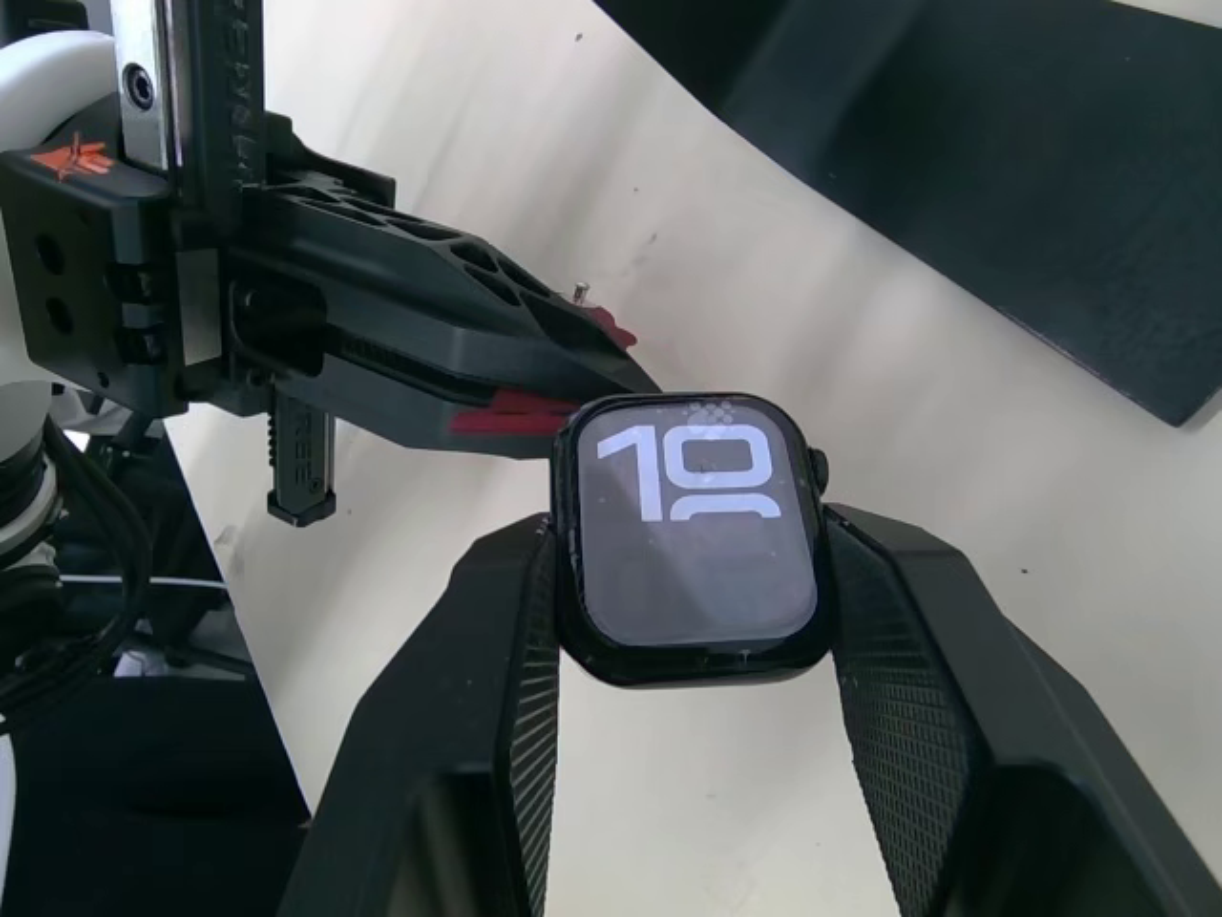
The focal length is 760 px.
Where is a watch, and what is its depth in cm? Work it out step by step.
Location: (694, 539)
Edges: (687, 395), (698, 685)
Span in the image = sqrt((698 - 687)^2 + (685 - 395)^2) = 290 px
Real span: about 3.6 cm
Depth = focal length * real span / span in the image = 760 * 3.6 / 290 = 9.4 cm
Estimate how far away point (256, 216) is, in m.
0.114
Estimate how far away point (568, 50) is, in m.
0.251
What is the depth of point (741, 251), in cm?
18.9
